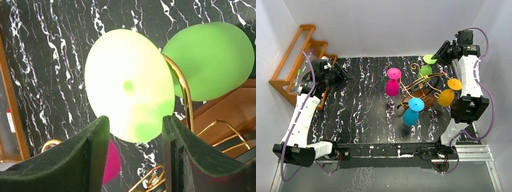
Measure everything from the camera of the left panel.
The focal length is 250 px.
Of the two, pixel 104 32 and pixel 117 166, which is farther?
pixel 104 32

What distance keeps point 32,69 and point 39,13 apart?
15.9 cm

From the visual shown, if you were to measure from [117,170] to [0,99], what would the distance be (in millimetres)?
610

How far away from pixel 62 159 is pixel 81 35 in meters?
0.508

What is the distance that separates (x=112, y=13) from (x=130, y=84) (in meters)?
0.366

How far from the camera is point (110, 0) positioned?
48.7 centimetres

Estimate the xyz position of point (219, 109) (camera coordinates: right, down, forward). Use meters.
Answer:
(0.141, 0.021, 0.381)

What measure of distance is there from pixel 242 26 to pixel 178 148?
316 millimetres

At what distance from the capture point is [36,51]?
68.2 centimetres

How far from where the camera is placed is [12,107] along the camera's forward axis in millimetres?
800

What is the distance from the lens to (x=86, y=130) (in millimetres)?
116

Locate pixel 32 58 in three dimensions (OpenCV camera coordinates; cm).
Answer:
(-25.7, -10.2, 70.3)

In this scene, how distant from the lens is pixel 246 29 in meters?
0.344

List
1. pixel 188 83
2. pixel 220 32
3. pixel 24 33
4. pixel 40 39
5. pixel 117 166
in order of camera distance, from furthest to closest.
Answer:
pixel 24 33 > pixel 40 39 > pixel 117 166 > pixel 220 32 > pixel 188 83

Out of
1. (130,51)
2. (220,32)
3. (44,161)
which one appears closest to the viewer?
(44,161)

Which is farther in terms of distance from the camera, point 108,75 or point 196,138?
point 108,75

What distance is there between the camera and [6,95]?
0.794 meters

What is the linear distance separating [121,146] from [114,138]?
0.97 inches

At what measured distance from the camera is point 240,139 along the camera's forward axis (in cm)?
34.7

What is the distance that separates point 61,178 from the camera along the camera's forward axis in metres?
0.066

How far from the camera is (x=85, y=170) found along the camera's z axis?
0.089 m

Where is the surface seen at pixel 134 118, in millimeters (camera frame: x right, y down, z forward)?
(4, 15, 164)
